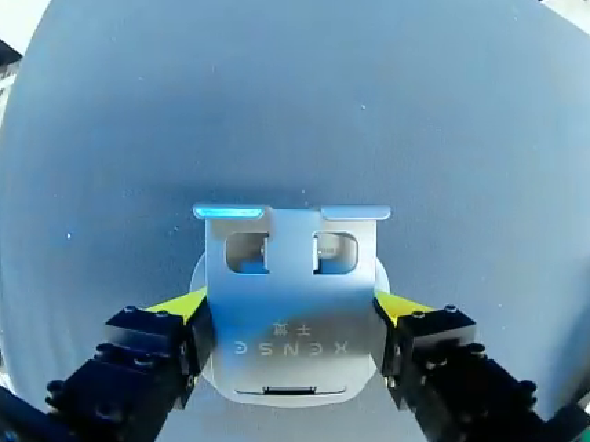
From the lens, the metal phone stand seen at (290, 344) is about 99 mm away.
From the lens, the table seen at (303, 69) is about 142 mm away.
From the lens, the spot at pixel (519, 35) is about 150 mm away.
